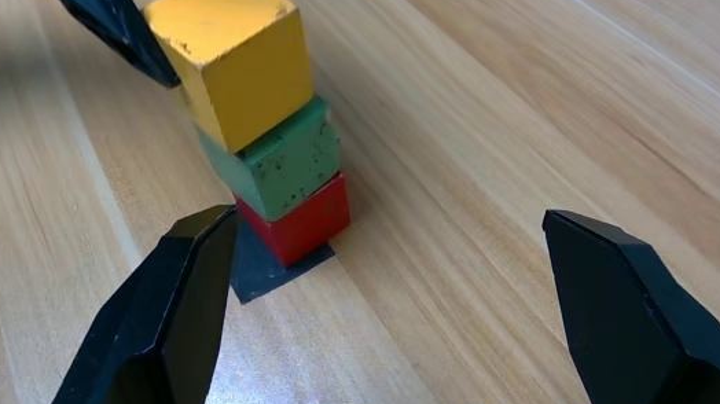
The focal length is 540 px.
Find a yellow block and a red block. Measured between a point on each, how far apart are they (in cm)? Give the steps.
Yellow block: at (230, 35), depth ≈ 16.7 cm
Red block: at (320, 217), depth ≈ 24.4 cm
Difference in the image plane ≈ 6.4 cm
Depth difference = 24.4 - 16.7 = 7.7 cm
Total distance = √(difference in the image plane² + depth difference²) = √(6.4² + 7.7²) = 10.0 cm
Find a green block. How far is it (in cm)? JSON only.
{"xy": [293, 160], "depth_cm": 20.5}
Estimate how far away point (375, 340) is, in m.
0.232
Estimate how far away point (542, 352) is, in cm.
22.2
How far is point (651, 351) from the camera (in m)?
0.087
